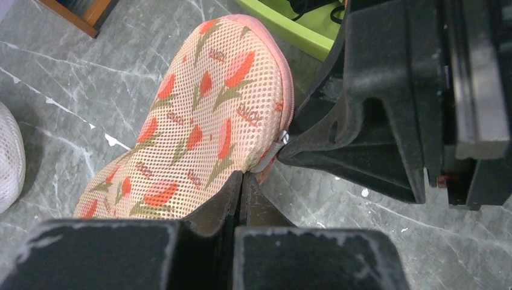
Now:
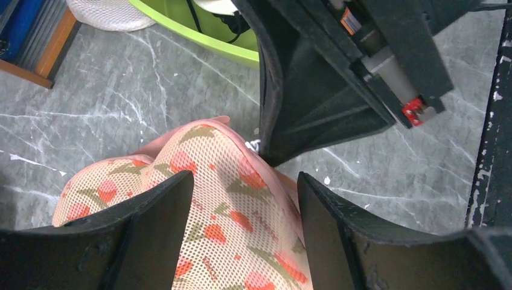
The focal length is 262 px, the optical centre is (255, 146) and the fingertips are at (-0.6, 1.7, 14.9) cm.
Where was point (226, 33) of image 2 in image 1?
[288, 10]
